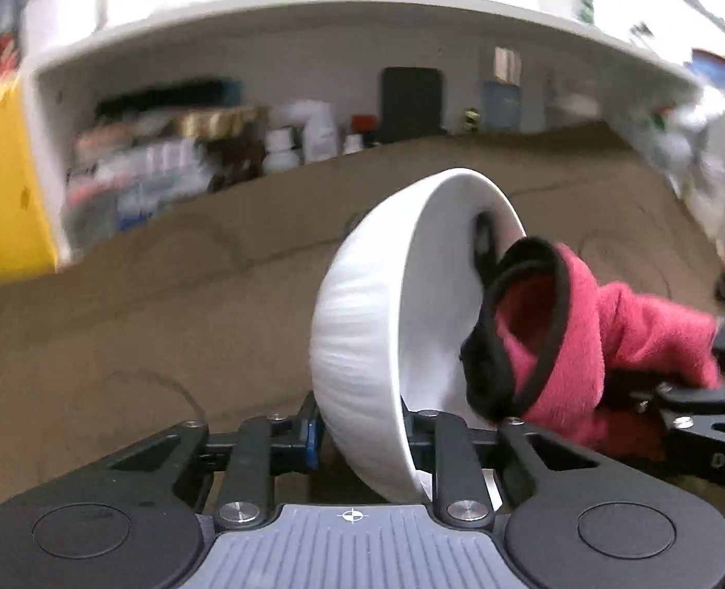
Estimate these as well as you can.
Seen from the camera, of pixel (112, 353) and pixel (116, 432) the further one is pixel (112, 353).
The distance from the camera to pixel (589, 65) comes out to 47.3 cm.
From where the picture was taken, pixel (458, 275) is about 16.6 cm away.
